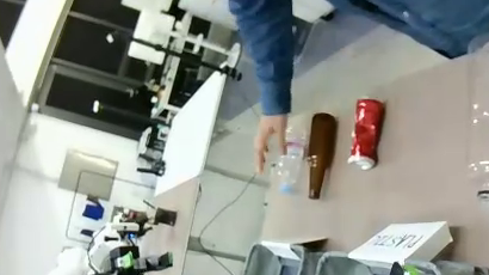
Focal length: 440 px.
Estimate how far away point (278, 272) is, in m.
1.029
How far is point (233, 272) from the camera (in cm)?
299.3
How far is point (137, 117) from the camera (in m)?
5.718
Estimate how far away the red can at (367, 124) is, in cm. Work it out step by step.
Physical size ≈ 13.7 cm
Edges: (362, 169), (371, 98)
Apparent size = √((371 - 362)² + (169 - 98)²) = 72 px
Distance from the camera = focal length × physical size / apparent size = 440 × 13.7 / 72 = 83.7 cm
